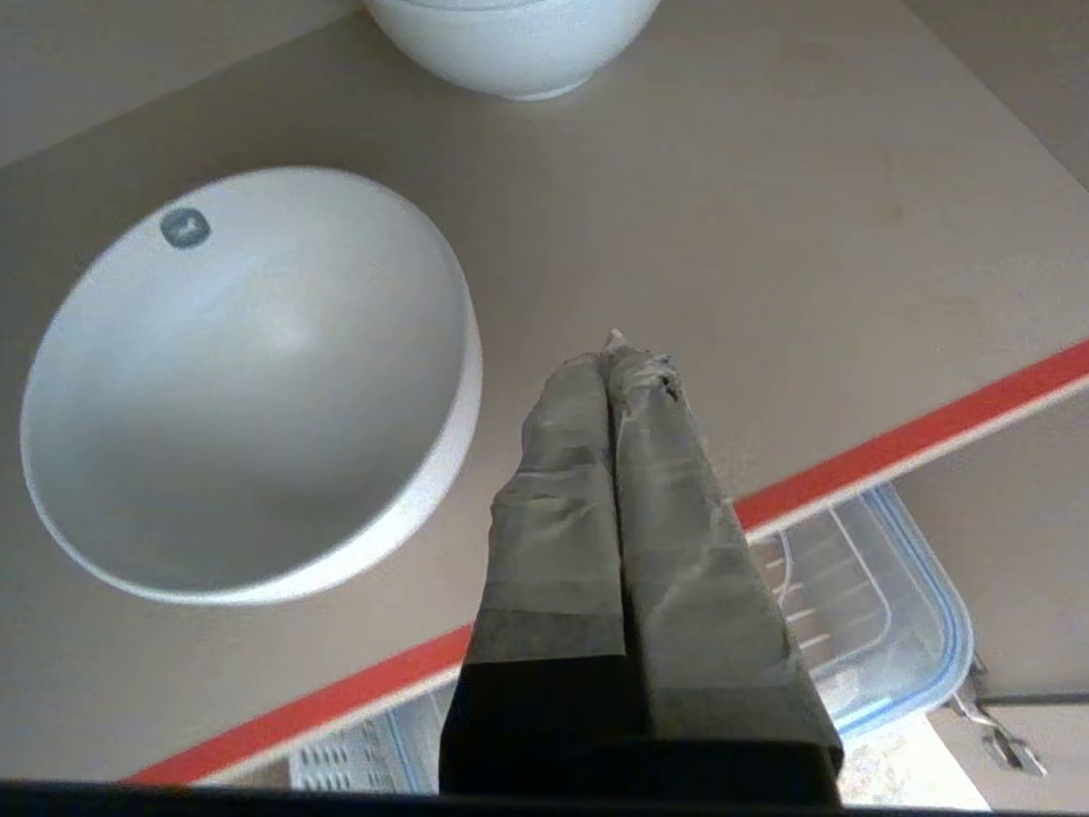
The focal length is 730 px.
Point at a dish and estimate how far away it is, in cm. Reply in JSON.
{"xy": [247, 385], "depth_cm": 22.1}
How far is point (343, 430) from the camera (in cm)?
21.7
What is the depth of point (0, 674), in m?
0.223
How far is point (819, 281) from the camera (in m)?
0.235
